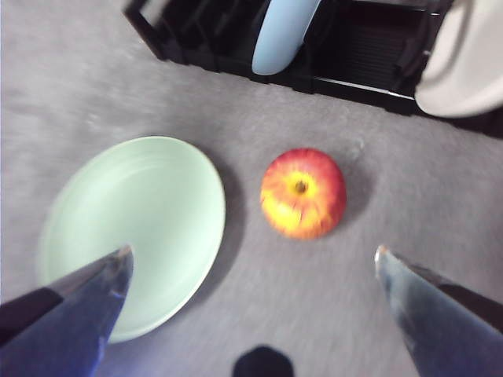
Question: The gripper must shift which way to line up with the empty green plate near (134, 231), left or right?
Answer: left

Question: Is the empty green plate beyond where the jaws end up after a 10 in advance along their pointing direction?
Answer: no

Question: Say whether the red apple is less than 3 in from the pincer tips.
Answer: no

